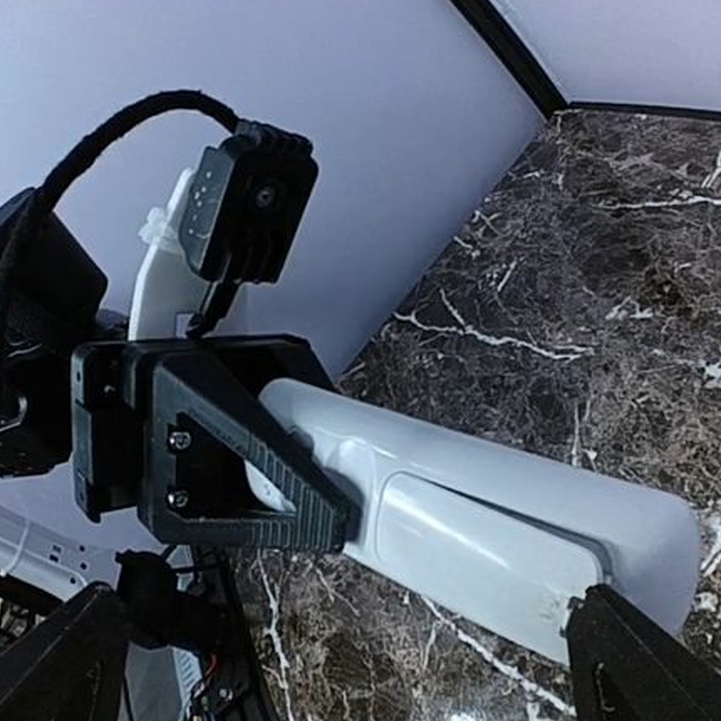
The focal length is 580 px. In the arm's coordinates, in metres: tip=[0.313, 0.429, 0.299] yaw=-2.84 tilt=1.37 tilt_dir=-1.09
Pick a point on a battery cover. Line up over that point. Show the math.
Battery cover: at (490, 540)
Spot straight below the gripper: (697, 711)
Gap right in the picture: about 0.016 m (as if seen from straight overhead; perspective puts the point's pixel left of the landing spot)
Gap up in the picture: about 0.021 m
Picture right, in the arm's axes = (cos(yaw), sin(yaw)) = (cos(-2.84), sin(-2.84)) = (-0.955, -0.297)
Picture up, in the arm's axes = (-sin(yaw), cos(yaw)) = (0.297, -0.955)
Move = gap right * picture right + gap up * picture up = 0.016 * (-0.955, -0.297) + 0.021 * (0.297, -0.955) = (-0.009, -0.025) m
New position = tip + move = (0.313, 0.429) + (-0.009, -0.025) = (0.304, 0.404) m
Length of the move = sqrt((-0.009)^2 + (-0.025)^2) = 0.027 m
Lined up before moving (within 0.02 m)? 0.027 >= 0.02, so no
